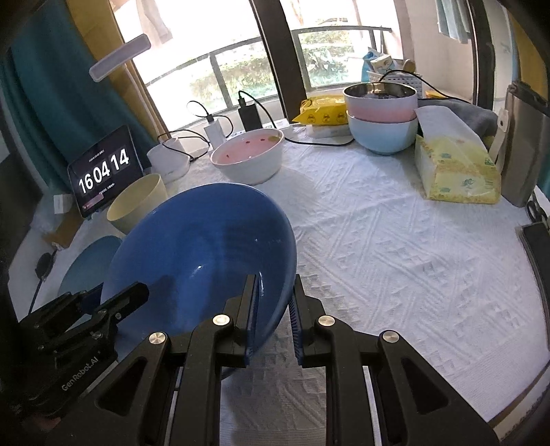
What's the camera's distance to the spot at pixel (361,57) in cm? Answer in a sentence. Looking through the camera, the spot at pixel (361,57) is about 146.4 cm away.
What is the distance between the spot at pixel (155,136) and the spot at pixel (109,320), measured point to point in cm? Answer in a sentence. The actual distance between the spot at pixel (155,136) and the spot at pixel (109,320) is close to 50.6 cm.
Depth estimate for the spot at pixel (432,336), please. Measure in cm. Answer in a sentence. The z-distance from the camera to the spot at pixel (432,336) is 11.5 cm.
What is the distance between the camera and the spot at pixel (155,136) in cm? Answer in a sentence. The depth of the spot at pixel (155,136) is 45.9 cm.
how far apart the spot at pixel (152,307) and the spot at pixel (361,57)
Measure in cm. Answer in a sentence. As the crow flies, the spot at pixel (152,307) to the spot at pixel (361,57) is 237.6 cm.
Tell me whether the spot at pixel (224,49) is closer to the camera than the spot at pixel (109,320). no
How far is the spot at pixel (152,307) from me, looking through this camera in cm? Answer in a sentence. The distance from the camera to the spot at pixel (152,307) is 15.9 cm.
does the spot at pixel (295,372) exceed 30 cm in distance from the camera no
